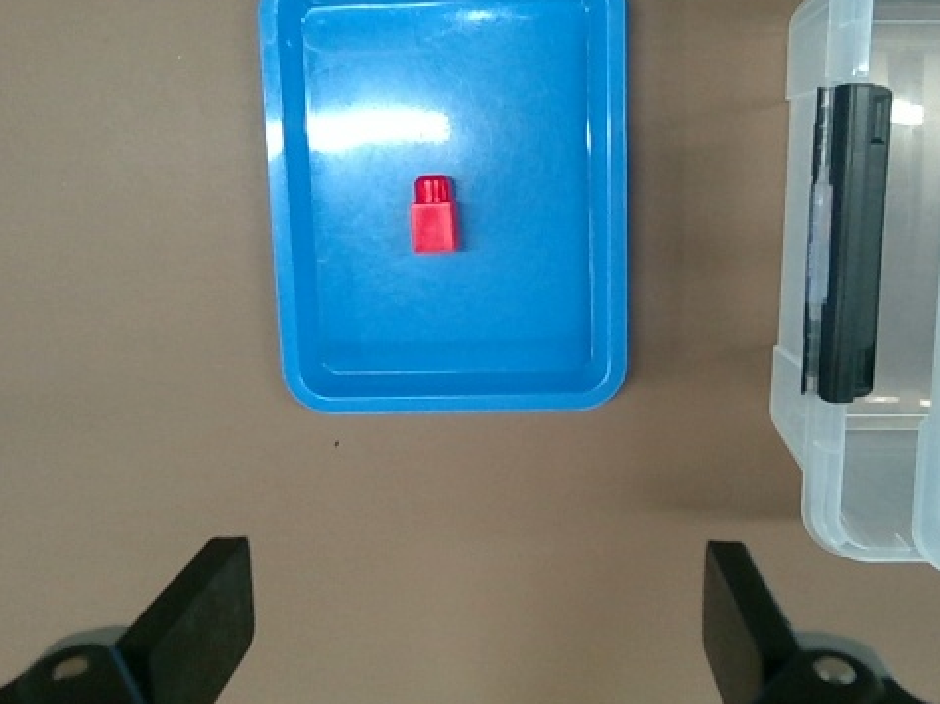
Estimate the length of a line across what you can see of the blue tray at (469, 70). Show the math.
Actual span ≈ 26.4 cm
Opposite edges: (271, 187), (626, 181)
Span in the image = √((626 - 271)² + (187 - 181)²) = 355 px
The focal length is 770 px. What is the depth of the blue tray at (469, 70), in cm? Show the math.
Depth = focal length × actual span / span in the image = 770 × 26.4 / 355 = 57.3 cm
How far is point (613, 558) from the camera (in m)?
0.645
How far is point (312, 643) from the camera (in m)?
0.661
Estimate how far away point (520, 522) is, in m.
0.641
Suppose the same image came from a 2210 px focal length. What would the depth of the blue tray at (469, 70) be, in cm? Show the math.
Depth = focal length × actual span / span in the image = 2210 × 26.4 / 355 = 164.3 cm
